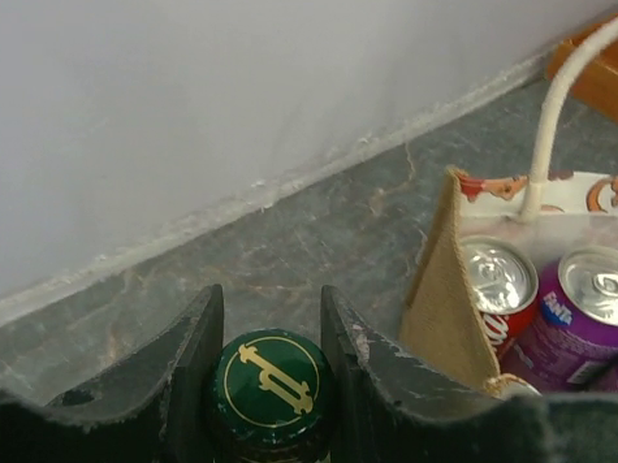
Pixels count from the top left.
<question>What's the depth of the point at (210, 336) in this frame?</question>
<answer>109 mm</answer>
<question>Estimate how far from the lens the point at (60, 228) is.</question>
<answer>381 mm</answer>
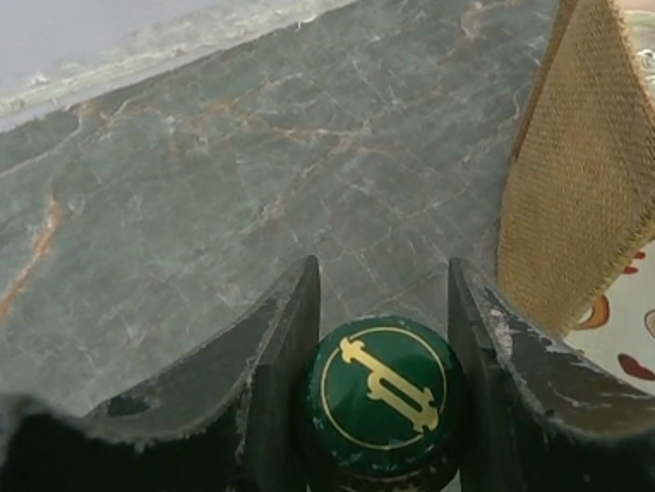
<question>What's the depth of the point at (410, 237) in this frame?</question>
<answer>327 mm</answer>
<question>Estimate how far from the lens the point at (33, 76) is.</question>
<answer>365 mm</answer>
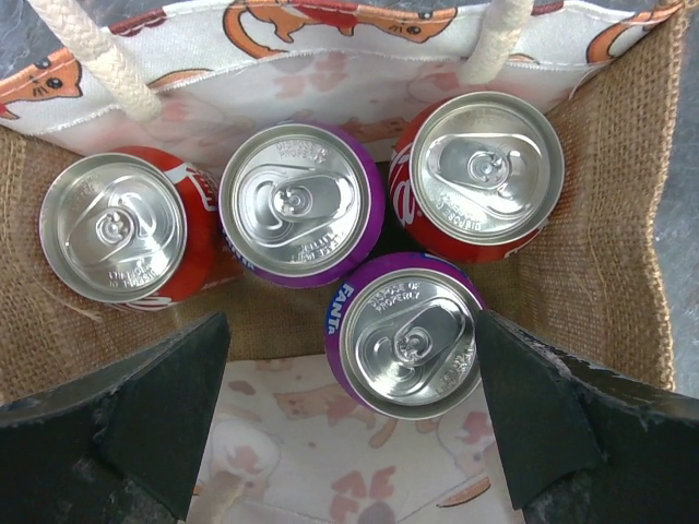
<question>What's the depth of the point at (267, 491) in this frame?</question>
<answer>157 mm</answer>
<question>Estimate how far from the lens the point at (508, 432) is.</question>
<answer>114 mm</answer>
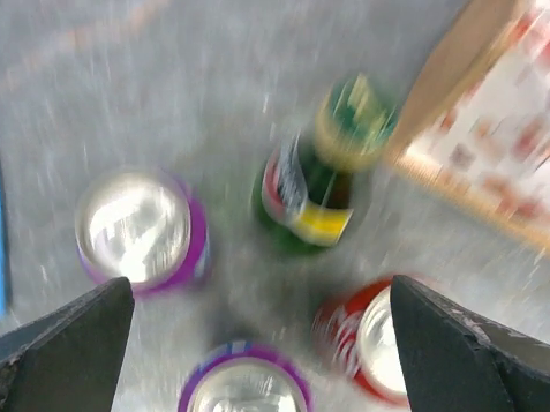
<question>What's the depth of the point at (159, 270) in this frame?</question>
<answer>210 mm</answer>
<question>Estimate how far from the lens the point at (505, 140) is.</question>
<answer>257 mm</answer>
